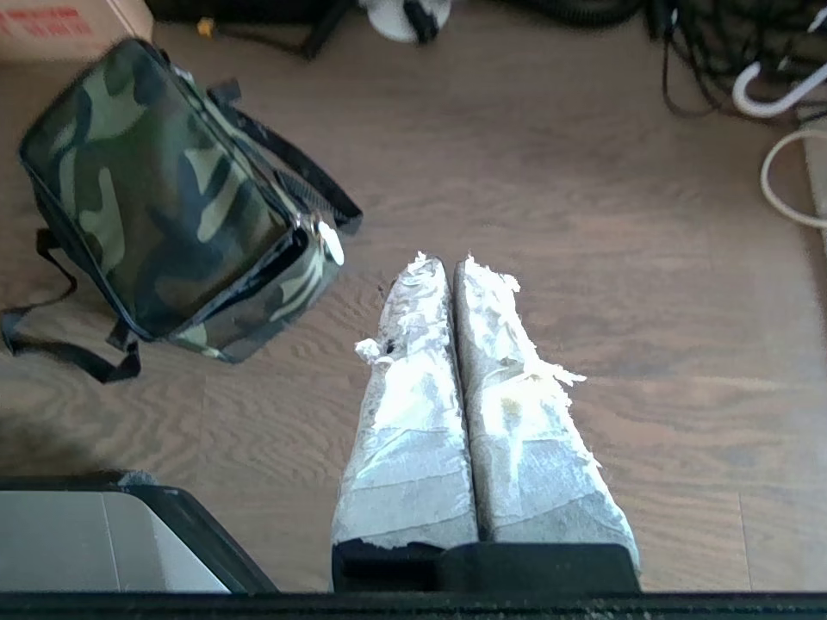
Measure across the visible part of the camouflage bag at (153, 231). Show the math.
Real span ~ 40.8 cm
Endpoints: (35, 351), (260, 124)
Apparent span = sqrt((260 - 35)**2 + (351 - 124)**2) = 320 px
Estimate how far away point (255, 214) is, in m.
0.536
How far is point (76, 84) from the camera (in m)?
0.587
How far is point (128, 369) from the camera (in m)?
0.631
